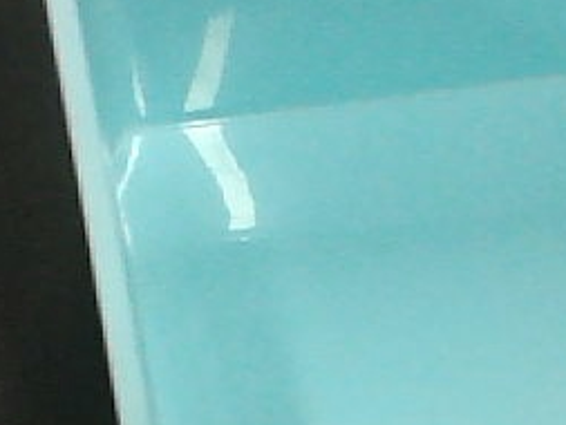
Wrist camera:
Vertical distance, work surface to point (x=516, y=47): 2.2 centimeters
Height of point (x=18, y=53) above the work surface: 0.0 centimeters
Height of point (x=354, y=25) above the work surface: 3.5 centimeters
